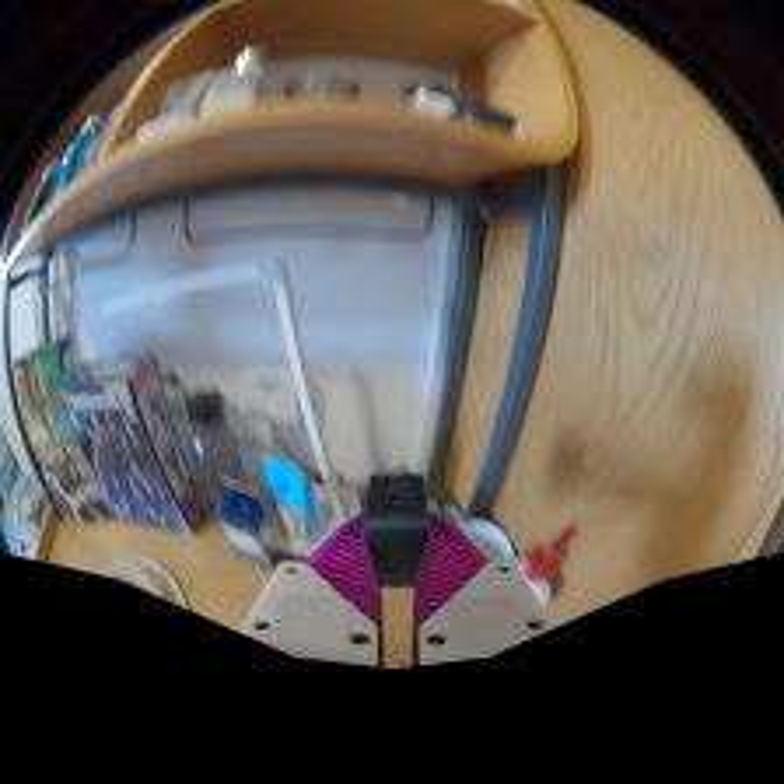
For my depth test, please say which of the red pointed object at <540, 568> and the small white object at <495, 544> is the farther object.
The small white object is more distant.
